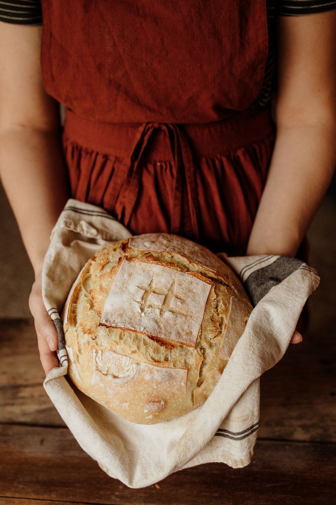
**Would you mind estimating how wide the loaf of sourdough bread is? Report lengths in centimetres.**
Just about 22.4cm.

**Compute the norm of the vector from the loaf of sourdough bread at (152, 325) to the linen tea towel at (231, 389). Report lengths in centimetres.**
They're about 11.6cm apart.

